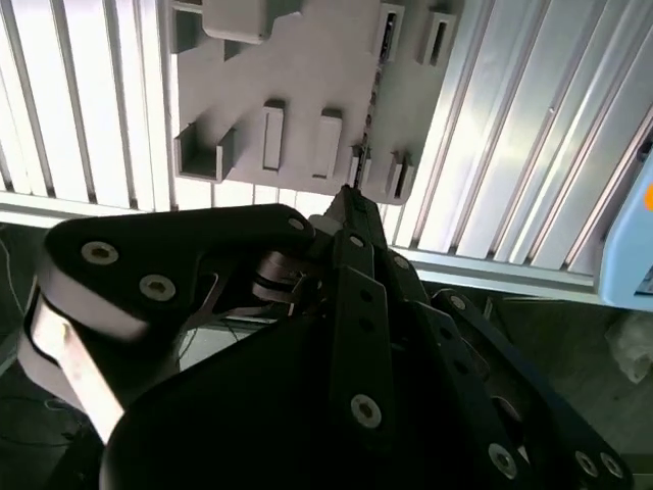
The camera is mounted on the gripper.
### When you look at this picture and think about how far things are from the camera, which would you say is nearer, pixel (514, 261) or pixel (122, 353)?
Of the two, pixel (514, 261) and pixel (122, 353), the one nearest the camera is pixel (122, 353).

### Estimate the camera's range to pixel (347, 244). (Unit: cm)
Looking through the camera, pixel (347, 244) is about 12.1 cm away.

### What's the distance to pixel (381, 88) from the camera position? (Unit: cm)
Looking through the camera, pixel (381, 88) is about 32.0 cm away.

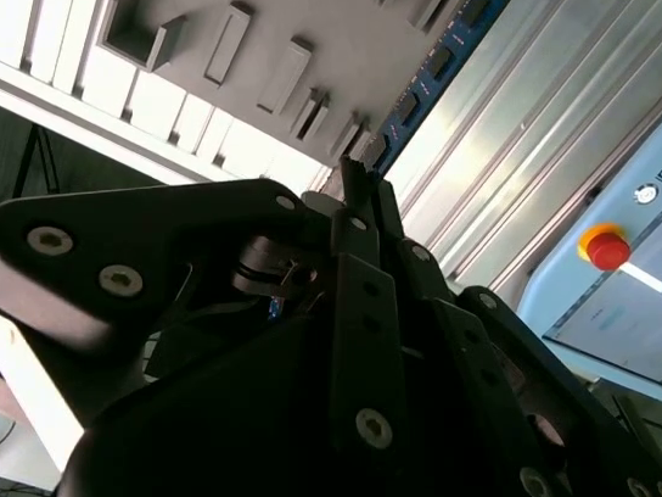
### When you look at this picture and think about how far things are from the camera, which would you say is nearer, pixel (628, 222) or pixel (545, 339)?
Of the two, pixel (628, 222) and pixel (545, 339), the one nearest the camera is pixel (628, 222).

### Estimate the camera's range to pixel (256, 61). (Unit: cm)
Looking through the camera, pixel (256, 61) is about 34.2 cm away.

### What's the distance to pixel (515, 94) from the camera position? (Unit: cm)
Looking through the camera, pixel (515, 94) is about 35.8 cm away.

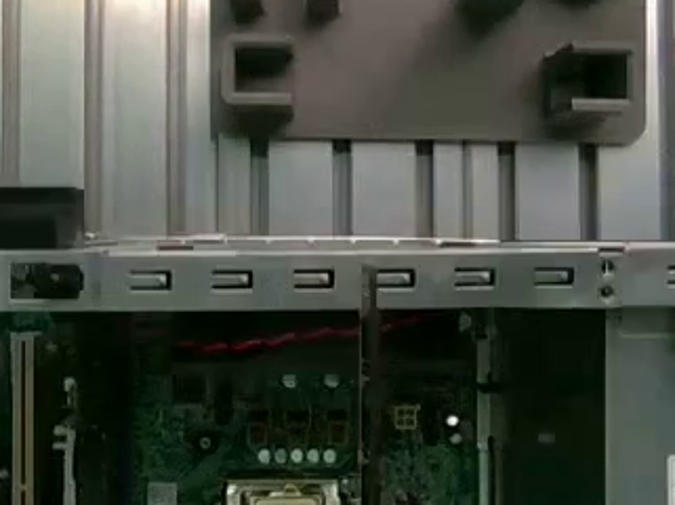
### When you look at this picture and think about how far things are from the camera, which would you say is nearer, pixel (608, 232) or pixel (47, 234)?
Of the two, pixel (608, 232) and pixel (47, 234), the one nearest the camera is pixel (47, 234).

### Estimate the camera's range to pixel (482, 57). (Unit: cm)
Looking through the camera, pixel (482, 57) is about 39.4 cm away.

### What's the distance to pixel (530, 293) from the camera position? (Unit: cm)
Looking through the camera, pixel (530, 293) is about 23.2 cm away.

